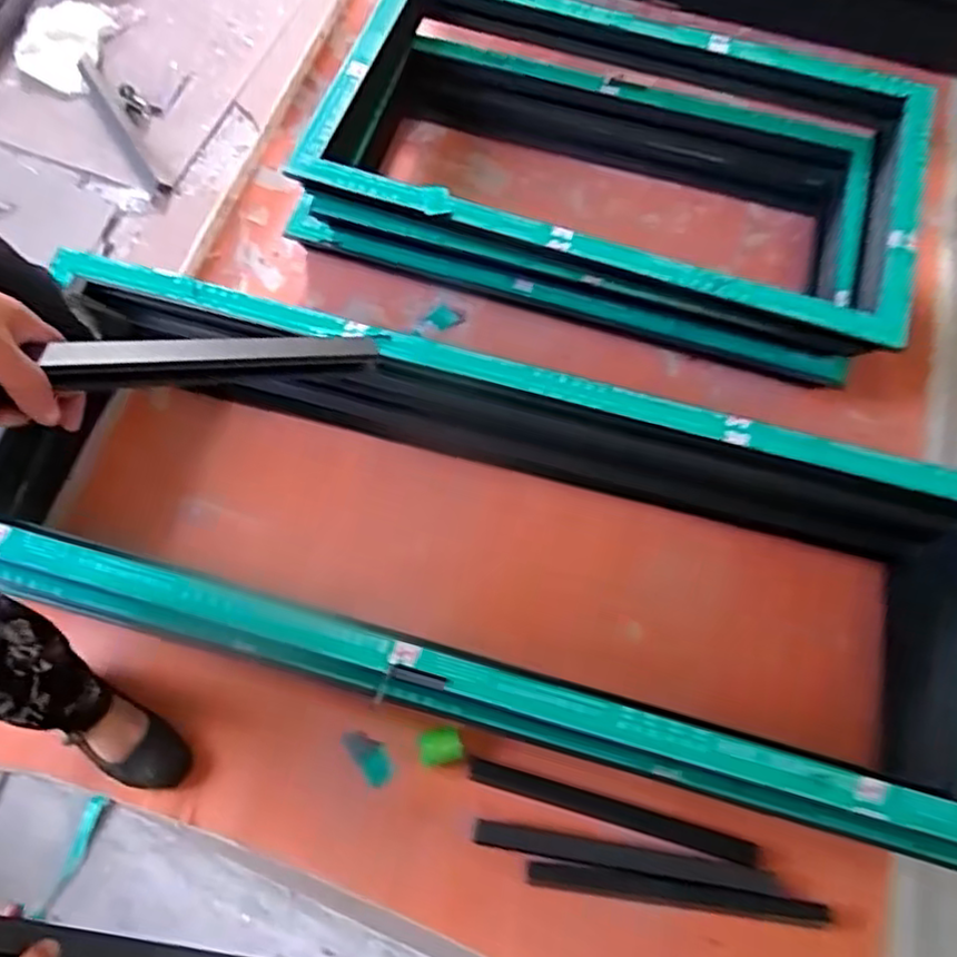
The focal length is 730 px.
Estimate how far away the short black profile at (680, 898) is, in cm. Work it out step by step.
Opposite edges: (527, 869), (831, 915)
Actual span ~ 39.9 cm
Span in pixels = sqrt((831 - 527)**2 + (915 - 869)**2) = 307 px
Depth = focal length * actual span / span in pixels = 730 * 39.9 / 307 = 94.9 cm
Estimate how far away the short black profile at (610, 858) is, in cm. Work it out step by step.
Opposite edges: (474, 831), (775, 883)
Actual span ~ 40.4 cm
Span in pixels = sqrt((775 - 474)**2 + (883 - 831)**2) = 305 px
Depth = focal length * actual span / span in pixels = 730 * 40.4 / 305 = 96.7 cm
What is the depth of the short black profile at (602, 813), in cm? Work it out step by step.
Opposite edges: (467, 766), (762, 859)
Actual span ~ 41.9 cm
Span in pixels = sqrt((762 - 467)**2 + (859 - 766)**2) = 309 px
Depth = focal length * actual span / span in pixels = 730 * 41.9 / 309 = 99.0 cm
